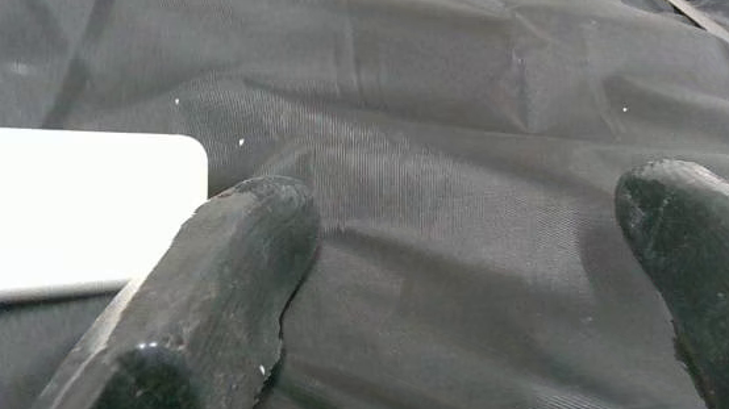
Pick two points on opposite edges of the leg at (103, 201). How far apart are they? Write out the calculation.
Actual size: about 2.9 cm
Edge pixels: (103, 133), (103, 292)
Size in pixels = 292 - 133 = 159 px
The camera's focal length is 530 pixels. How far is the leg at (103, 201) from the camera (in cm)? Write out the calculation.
Distance = focal length * actual size / size in pixels = 530 * 2.9 / 159 = 9.7 cm
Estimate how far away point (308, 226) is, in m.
0.09
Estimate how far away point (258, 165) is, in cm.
11.9
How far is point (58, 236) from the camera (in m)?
0.09
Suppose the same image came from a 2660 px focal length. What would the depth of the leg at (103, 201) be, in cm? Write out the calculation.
Distance = focal length * actual size / size in pixels = 2660 * 2.9 / 159 = 48.5 cm
